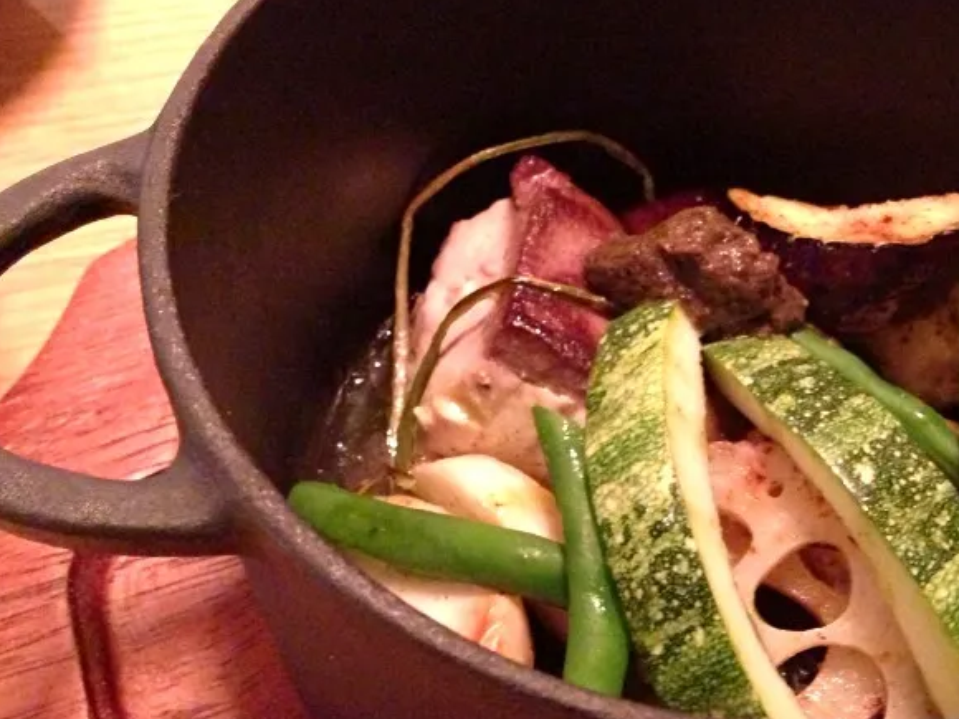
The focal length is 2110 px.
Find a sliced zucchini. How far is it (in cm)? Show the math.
Position in the image: (672, 523)
Endpoints: (619, 318), (718, 714)
Size in the image = √((718 - 619)² + (714 - 318)²) = 408 px
True size ≈ 5.2 cm
Depth = focal length · true size / size in the image = 2110 · 5.2 / 408 = 26.9 cm
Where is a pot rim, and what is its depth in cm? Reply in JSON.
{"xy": [652, 716], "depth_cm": 22.1}
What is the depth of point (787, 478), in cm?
29.0
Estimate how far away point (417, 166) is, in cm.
34.2
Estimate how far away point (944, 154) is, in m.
0.345
